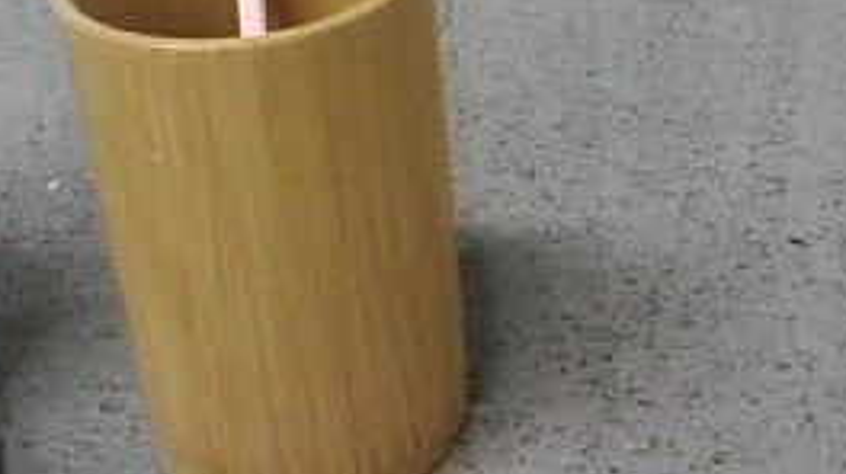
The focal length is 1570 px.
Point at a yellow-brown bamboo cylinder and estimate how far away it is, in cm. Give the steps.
Pixel: (267, 164)
Edges: (104, 218), (449, 188)
Apparent size = √((449 − 104)² + (218 − 188)²) = 346 px
Actual size ≈ 7.5 cm
Depth = focal length × actual size ÷ apparent size = 1570 × 7.5 ÷ 346 = 34.0 cm
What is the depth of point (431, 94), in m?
0.34
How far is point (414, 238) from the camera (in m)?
0.35
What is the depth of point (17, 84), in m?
0.56
